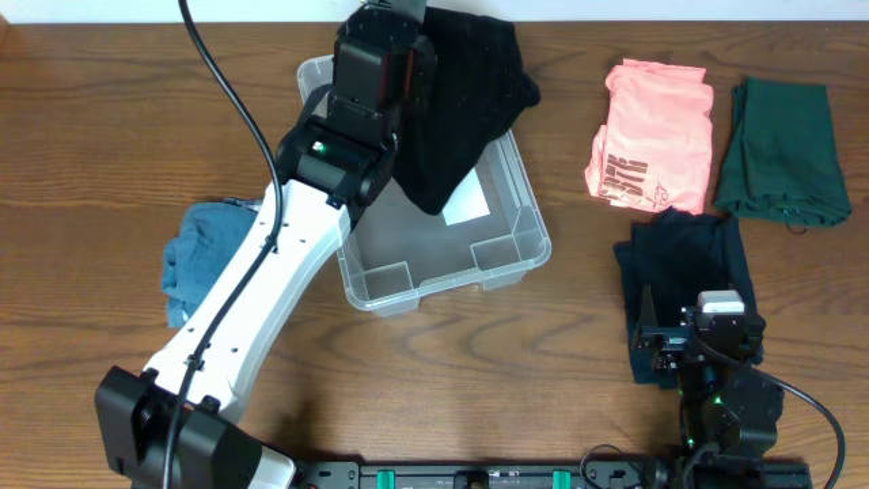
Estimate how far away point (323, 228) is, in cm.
47.2
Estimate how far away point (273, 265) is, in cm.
45.2
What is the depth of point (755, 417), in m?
0.58
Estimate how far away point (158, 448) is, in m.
0.45
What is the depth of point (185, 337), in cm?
42.7
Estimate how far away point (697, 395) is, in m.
0.67
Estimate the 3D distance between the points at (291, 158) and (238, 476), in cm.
24.3
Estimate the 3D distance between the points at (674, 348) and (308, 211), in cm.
45.1
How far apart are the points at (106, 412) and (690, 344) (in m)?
0.58
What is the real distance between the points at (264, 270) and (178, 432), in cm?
13.5
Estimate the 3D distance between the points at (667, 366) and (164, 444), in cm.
54.9
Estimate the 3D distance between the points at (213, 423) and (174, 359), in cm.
5.4
